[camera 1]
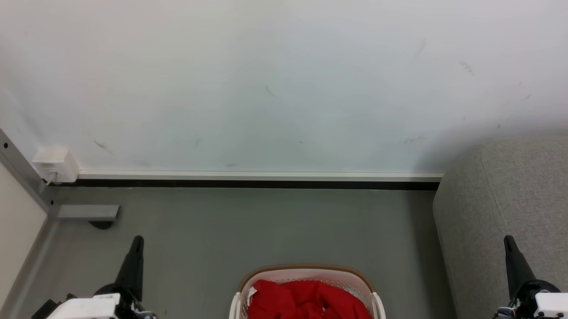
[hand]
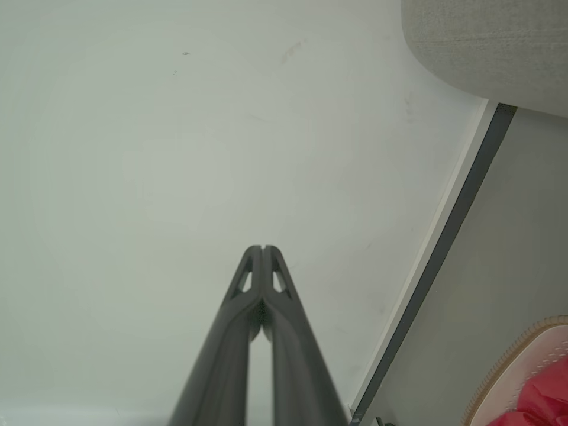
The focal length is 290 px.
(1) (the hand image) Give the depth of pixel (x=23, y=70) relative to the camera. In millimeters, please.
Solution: 429
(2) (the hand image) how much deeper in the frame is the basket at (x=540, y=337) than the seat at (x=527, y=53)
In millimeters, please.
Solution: 131
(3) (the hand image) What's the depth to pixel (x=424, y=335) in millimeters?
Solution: 747
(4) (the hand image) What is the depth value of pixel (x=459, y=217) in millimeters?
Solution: 658
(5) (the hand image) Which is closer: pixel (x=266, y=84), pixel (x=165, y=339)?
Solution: pixel (x=266, y=84)
